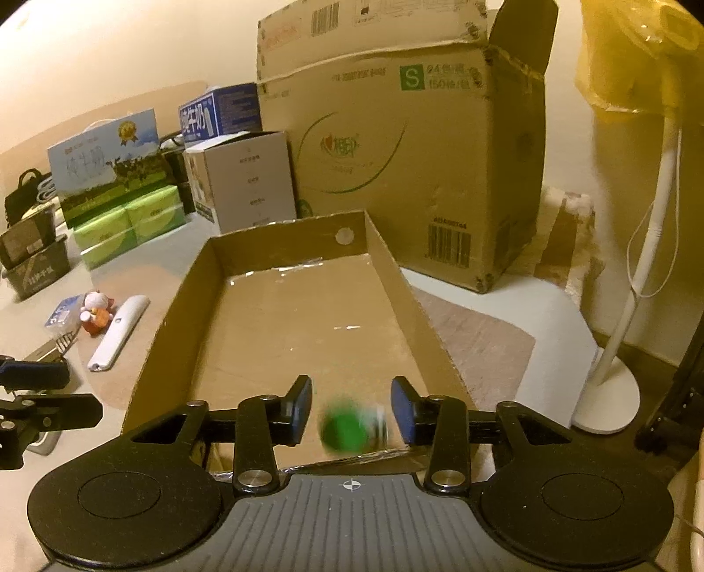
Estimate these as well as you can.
Prompt: Compute the depth of the point at (x=295, y=208) in camera coordinates. Use mm.
Response: 519

Prompt: How far is the point at (x=256, y=357) from the point at (x=295, y=208)? Use mm.
Response: 301

Prompt: So how much further back is the point at (x=608, y=243) than the point at (x=420, y=105), then? Use mm.
Response: 396

Prompt: The point at (x=523, y=210) and the point at (x=479, y=83): which one is nearer to the camera?
Response: point at (x=479, y=83)

Prompt: Work out how far the point at (x=523, y=210) is from the point at (x=408, y=368). Use mm.
Response: 285

Prompt: What distance is there between the point at (x=479, y=83) and the point at (x=608, y=243)? Use mm.
Response: 737

Prompt: Check: the point at (x=256, y=357) nearer than 190 millimetres to camera? Reply YES or NO.
Response: NO

